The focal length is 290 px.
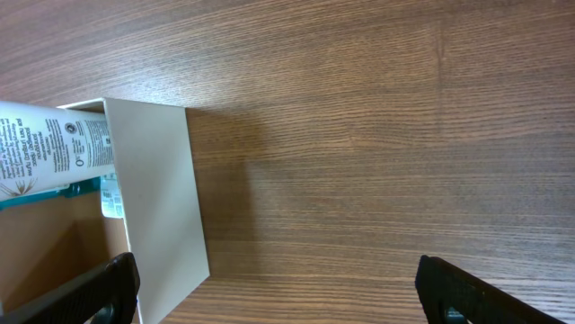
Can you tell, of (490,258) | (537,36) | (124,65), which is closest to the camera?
(537,36)

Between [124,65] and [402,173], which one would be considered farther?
[124,65]

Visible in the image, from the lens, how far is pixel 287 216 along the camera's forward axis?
11.44 inches

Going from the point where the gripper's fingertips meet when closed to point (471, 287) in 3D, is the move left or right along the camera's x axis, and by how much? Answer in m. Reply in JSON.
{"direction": "right", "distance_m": 0.045}

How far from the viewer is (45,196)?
28.9 cm

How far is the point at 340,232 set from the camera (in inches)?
10.96

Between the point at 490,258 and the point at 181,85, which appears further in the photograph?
the point at 181,85

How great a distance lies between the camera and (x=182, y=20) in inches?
11.83

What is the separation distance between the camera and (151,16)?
0.31 m

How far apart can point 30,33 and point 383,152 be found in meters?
0.44

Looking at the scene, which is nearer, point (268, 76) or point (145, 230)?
point (145, 230)

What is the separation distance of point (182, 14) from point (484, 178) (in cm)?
32.4

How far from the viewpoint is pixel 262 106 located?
286 millimetres

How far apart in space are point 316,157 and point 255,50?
0.12m

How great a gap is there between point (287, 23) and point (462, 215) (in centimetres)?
23.2

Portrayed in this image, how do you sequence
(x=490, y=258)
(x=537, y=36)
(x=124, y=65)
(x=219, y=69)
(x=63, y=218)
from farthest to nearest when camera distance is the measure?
(x=63, y=218) > (x=124, y=65) > (x=219, y=69) > (x=490, y=258) > (x=537, y=36)

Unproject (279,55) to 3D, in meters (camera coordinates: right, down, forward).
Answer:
(-0.005, -0.101, 0.277)

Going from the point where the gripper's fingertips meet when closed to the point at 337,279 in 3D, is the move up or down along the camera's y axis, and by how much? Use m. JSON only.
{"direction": "down", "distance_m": 0.081}

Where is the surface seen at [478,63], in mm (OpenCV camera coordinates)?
(157, -79, 235)

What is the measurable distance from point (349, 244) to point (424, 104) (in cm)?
14.3

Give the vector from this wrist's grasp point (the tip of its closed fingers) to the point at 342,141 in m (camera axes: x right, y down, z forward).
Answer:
(0.054, -0.053, 0.175)

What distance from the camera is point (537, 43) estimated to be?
223 millimetres

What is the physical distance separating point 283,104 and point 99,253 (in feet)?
0.97

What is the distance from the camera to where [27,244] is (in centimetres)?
31.1

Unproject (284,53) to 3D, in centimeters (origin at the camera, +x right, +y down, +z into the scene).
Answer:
(0.0, -10.2, 27.6)

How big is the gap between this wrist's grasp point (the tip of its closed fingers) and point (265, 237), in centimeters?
21.0

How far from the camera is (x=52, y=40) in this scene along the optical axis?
1.139 feet
